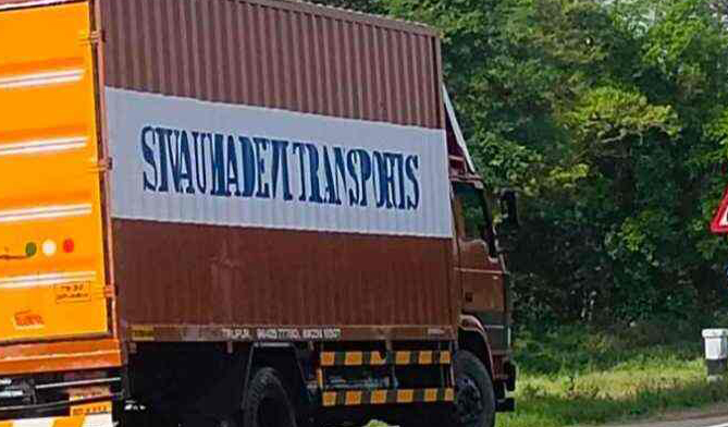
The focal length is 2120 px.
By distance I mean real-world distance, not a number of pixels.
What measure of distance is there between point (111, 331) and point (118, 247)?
2.08 feet

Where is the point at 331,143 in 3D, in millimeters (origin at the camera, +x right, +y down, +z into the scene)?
(-291, -625, 18887)

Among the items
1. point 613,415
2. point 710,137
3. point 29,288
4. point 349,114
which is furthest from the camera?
point 710,137

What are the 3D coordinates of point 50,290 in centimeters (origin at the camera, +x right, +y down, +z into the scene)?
(-236, 58, 1595)

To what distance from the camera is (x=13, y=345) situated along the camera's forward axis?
1607 cm

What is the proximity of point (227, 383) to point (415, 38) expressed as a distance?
4822mm

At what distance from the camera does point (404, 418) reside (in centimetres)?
2037

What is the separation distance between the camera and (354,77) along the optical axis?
1934 centimetres

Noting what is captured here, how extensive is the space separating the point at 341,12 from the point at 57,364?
16.2ft

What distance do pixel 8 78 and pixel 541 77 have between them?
2806cm

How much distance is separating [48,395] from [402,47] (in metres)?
5.90

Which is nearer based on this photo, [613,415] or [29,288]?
[29,288]

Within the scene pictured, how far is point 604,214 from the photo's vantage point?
57.9 metres

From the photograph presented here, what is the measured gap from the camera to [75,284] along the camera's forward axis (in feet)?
52.0

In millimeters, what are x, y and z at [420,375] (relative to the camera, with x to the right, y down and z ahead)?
(542, 1547, 20286)

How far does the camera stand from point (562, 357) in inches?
1987

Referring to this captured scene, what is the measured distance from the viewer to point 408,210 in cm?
2009

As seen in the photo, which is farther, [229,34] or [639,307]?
[639,307]

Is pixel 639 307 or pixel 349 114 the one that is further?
pixel 639 307

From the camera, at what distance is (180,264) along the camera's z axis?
54.6ft

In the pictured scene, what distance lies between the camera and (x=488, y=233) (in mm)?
22010

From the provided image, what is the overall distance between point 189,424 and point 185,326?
95 centimetres

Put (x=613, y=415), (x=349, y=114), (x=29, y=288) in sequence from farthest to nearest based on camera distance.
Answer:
(x=613, y=415), (x=349, y=114), (x=29, y=288)
